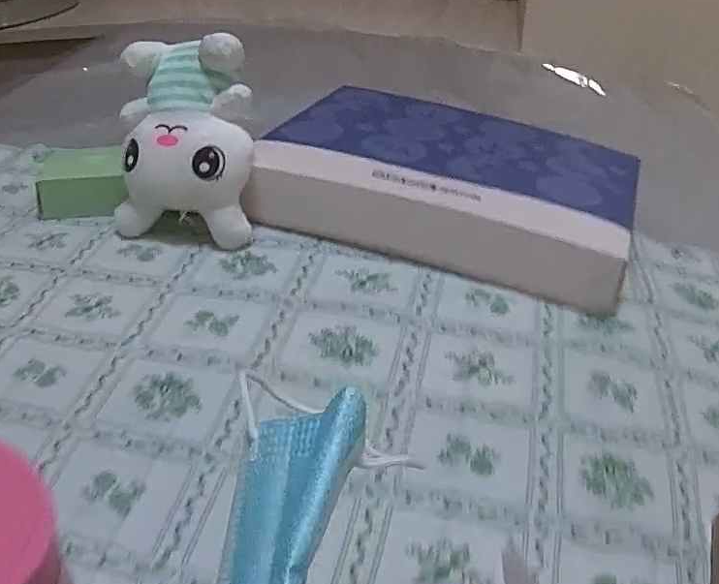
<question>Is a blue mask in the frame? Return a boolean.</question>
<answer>True</answer>
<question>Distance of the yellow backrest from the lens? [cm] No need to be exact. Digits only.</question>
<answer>No yellow backrest visible</answer>
